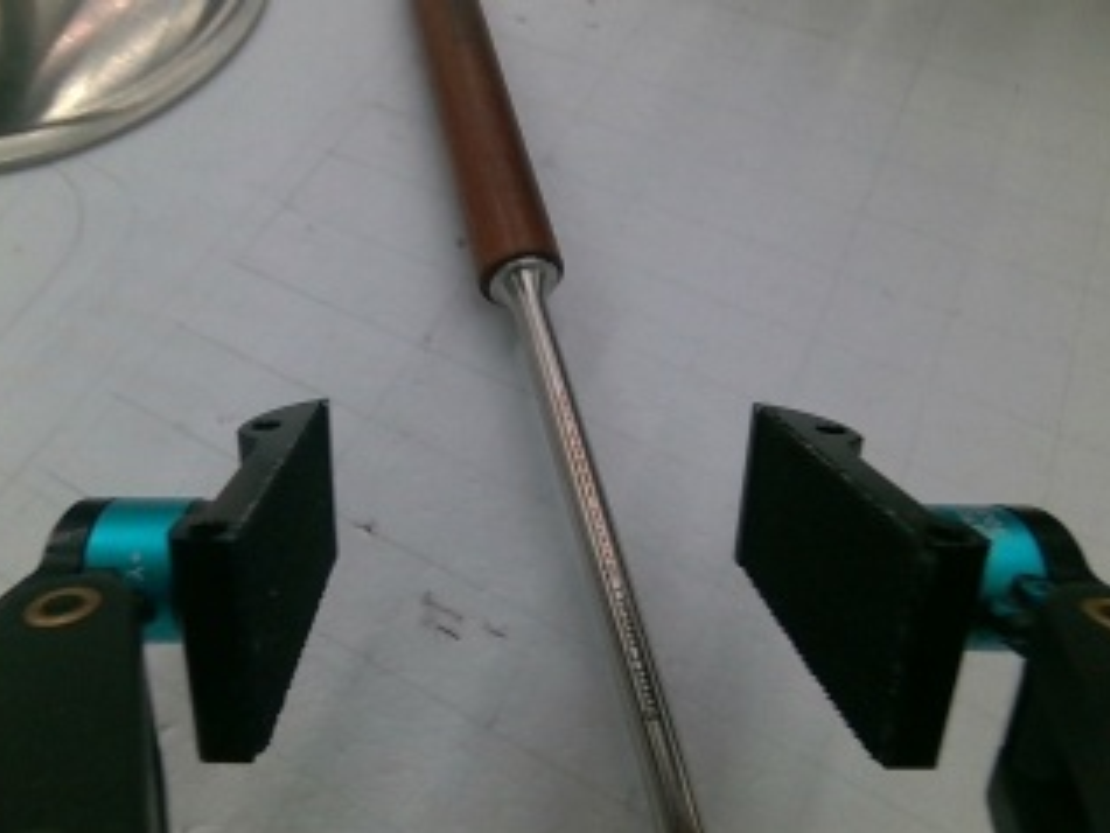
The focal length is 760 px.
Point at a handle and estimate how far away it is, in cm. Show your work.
Location: (509, 232)
Edges: (450, 149), (518, 133)
Span in pixels = √((518 - 450)² + (149 - 133)²) = 70 px
Real span ≈ 1.5 cm
Depth = focal length × real span / span in pixels = 760 × 1.5 / 70 = 16.3 cm
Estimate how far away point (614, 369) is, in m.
0.155
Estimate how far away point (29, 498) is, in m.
0.144
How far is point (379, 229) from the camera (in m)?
0.174
